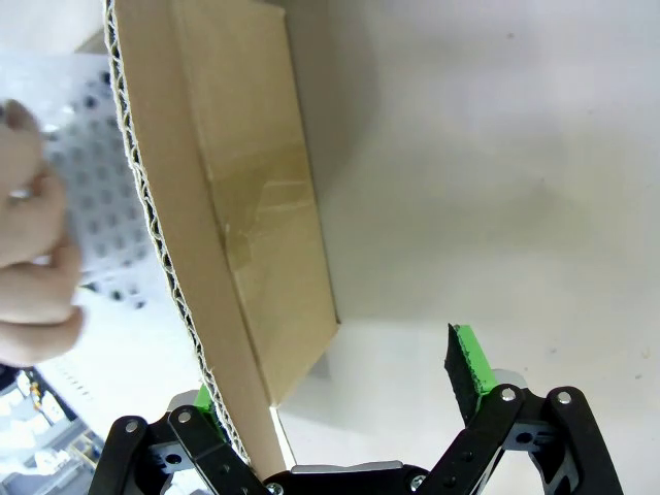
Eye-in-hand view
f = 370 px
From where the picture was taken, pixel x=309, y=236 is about 25.2 cm away.
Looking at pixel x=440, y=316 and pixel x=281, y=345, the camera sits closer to pixel x=281, y=345.
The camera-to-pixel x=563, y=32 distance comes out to 14.9 cm.
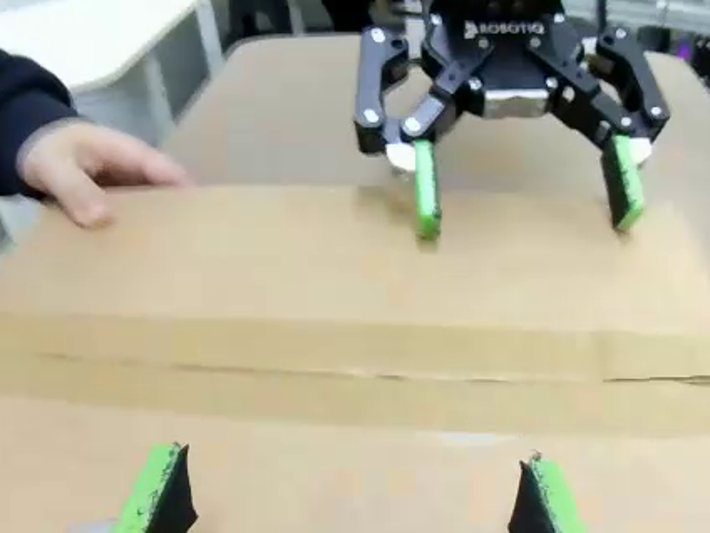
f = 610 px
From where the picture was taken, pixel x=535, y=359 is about 21.0 cm away.
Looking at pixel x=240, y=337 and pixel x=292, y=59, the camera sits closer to pixel x=240, y=337.
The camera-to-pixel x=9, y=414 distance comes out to 20.3 cm.
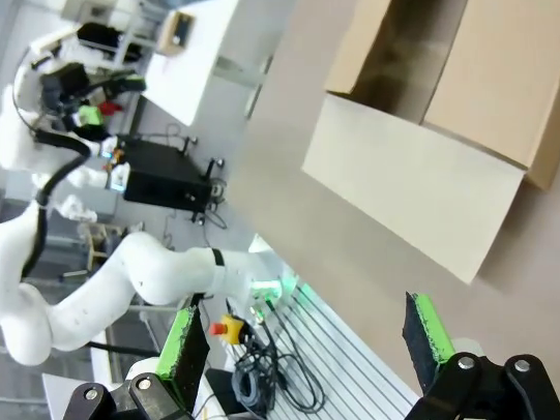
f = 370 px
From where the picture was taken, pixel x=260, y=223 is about 83.8 cm away.
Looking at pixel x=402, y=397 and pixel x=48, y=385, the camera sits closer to pixel x=402, y=397.
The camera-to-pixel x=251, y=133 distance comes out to 93.2 cm.
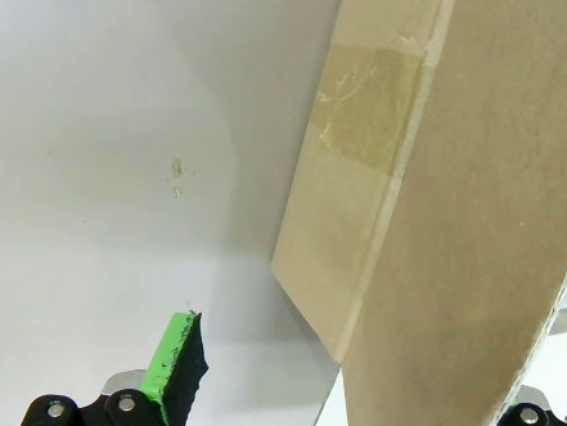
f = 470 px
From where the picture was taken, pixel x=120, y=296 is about 28.0 cm away.
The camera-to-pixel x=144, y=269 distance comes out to 28.0 cm.
